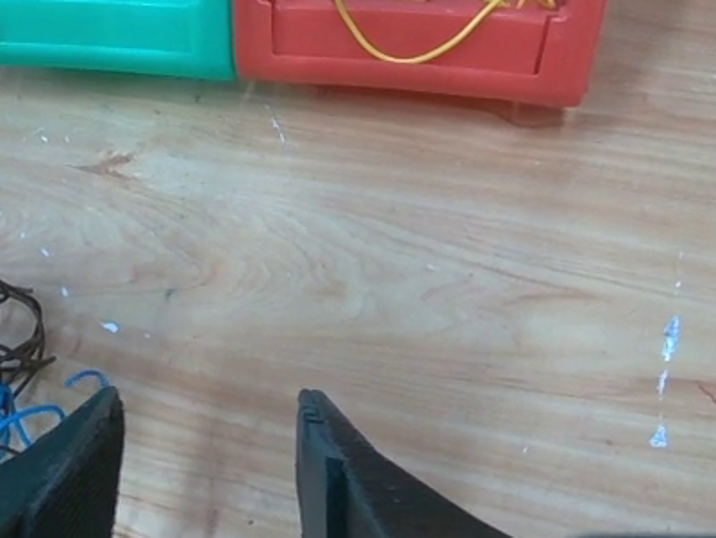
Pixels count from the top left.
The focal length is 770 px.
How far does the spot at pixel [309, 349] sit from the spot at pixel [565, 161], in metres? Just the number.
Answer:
0.111
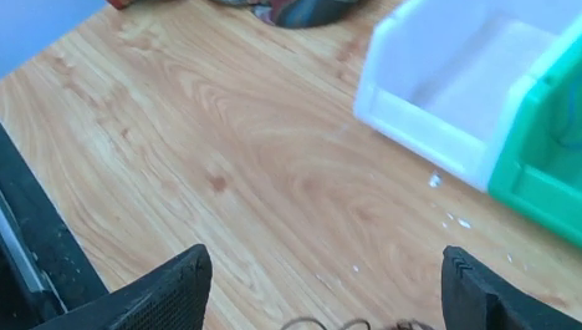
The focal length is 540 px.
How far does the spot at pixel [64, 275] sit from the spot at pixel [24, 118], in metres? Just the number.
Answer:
0.213
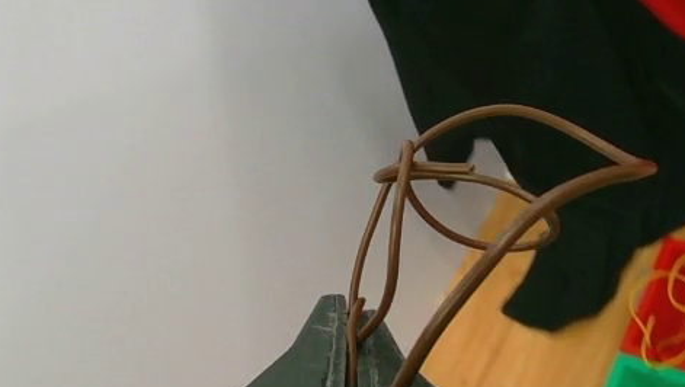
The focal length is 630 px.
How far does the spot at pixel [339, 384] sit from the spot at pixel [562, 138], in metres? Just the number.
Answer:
0.585
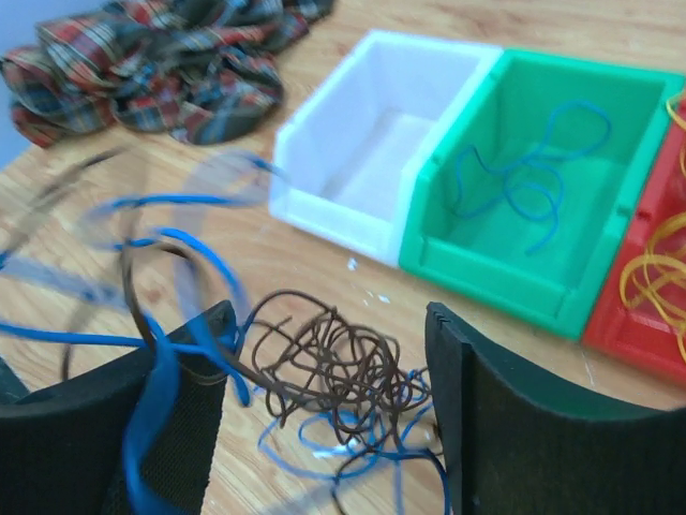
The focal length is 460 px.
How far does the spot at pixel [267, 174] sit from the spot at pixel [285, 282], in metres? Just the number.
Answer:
0.130
